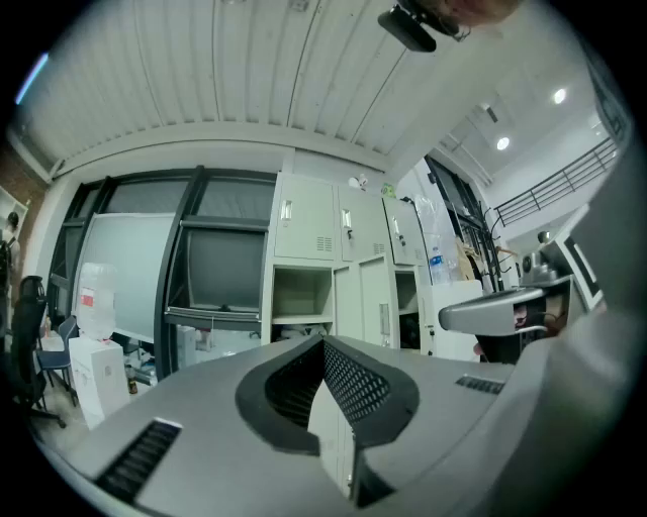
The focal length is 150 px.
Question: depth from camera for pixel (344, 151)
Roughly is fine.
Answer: ~144 cm.

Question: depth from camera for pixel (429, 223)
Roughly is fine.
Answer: ~93 cm.

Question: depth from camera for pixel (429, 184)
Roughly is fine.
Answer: ~207 cm.

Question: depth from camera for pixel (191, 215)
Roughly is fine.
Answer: ~109 cm.

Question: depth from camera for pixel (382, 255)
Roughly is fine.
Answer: ~45 cm.

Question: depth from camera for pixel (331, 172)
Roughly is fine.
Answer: ~141 cm.

